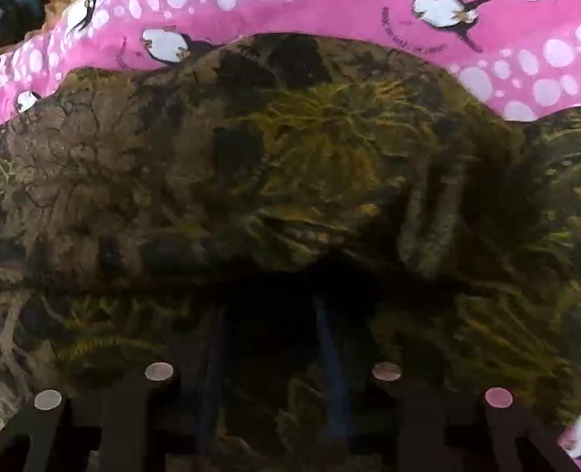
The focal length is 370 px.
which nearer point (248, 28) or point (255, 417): point (255, 417)
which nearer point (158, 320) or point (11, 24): point (158, 320)
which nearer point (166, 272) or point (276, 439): point (276, 439)
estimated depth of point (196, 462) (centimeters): 13.1
